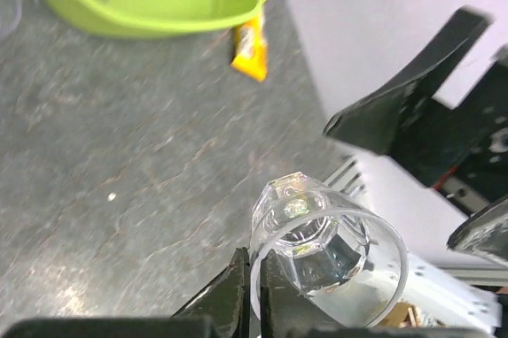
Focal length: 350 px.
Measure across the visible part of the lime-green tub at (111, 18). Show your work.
Physical size ≈ 19.8 cm
Opposite edges: (65, 19), (249, 19)
Size in pixels = 249 − 65 = 184 px
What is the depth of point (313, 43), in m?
0.66
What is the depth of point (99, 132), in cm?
35.3
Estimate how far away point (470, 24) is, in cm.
20.8
